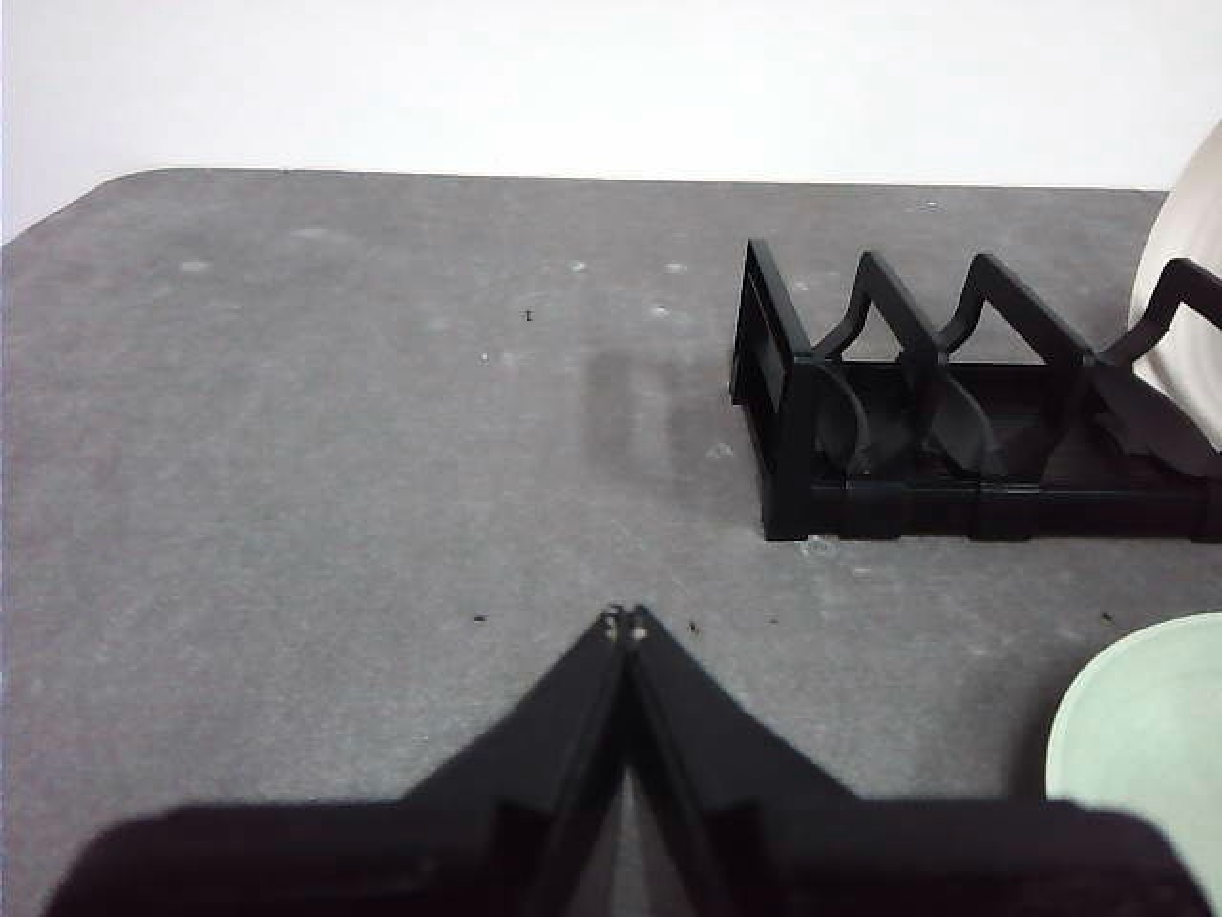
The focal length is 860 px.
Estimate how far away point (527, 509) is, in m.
0.349
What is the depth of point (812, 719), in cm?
26.7
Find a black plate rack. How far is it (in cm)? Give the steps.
Pixel: (919, 444)
Opposite edges: (732, 390), (1156, 390)
Size in the image = 1156 - 732 = 424 px
Actual size ≈ 18.9 cm
Distance from the camera = focal length · actual size / size in the image = 860 · 18.9 / 424 = 38.3 cm
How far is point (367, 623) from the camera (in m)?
0.294
